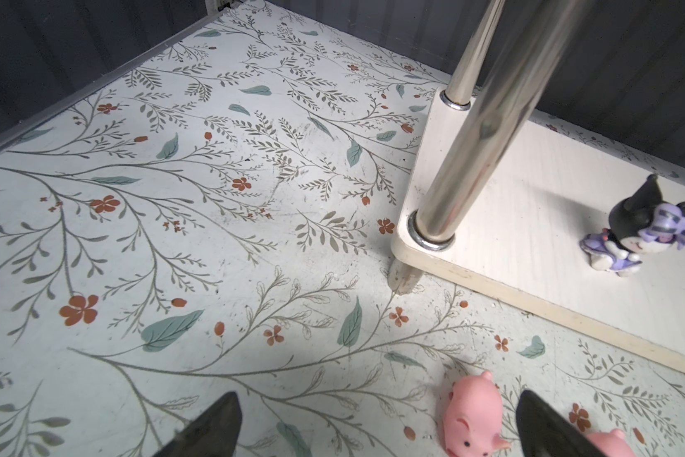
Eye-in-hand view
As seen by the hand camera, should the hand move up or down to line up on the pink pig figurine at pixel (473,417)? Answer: down
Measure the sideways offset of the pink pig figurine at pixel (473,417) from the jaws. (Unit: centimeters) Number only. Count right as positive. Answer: +5.5
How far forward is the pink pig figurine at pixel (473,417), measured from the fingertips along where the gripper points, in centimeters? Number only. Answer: 4.0
